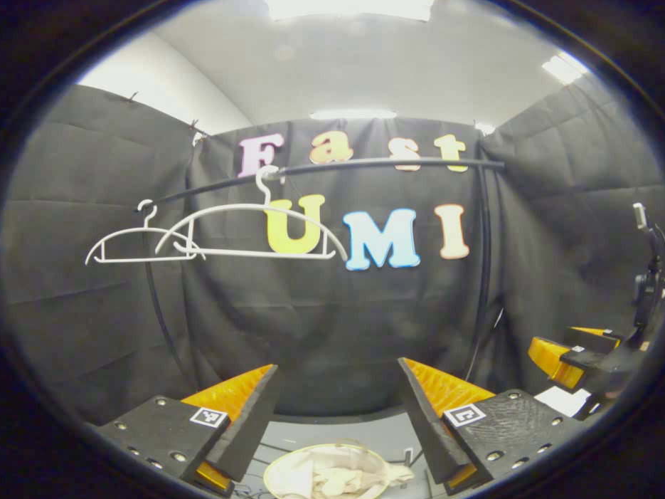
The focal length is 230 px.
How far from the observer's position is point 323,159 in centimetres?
115.1

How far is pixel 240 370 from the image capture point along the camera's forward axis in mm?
985

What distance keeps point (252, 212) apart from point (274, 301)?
528 millimetres

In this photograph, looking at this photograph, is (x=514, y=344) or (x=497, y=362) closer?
(x=514, y=344)

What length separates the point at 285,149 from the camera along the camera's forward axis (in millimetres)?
1174

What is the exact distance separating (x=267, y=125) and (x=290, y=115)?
1550mm

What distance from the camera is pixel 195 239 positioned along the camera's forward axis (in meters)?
1.101

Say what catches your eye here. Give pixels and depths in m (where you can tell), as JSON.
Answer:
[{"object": "hamper", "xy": [279, 469]}, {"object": "black rail", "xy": [379, 164], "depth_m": 0.410}]

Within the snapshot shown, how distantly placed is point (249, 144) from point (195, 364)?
1.481m

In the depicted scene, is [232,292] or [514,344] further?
[232,292]

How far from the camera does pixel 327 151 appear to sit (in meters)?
1.154

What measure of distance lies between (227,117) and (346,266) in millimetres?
2169

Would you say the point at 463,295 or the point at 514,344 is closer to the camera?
the point at 514,344

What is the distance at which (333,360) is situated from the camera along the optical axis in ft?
3.293

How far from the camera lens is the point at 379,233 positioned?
1.068m

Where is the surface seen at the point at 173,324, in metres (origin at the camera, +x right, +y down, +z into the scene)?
(-0.793, 0.416, 0.872)

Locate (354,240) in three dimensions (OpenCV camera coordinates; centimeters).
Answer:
(10.4, -4.6, 106.5)

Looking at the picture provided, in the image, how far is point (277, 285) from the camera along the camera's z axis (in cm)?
103.5
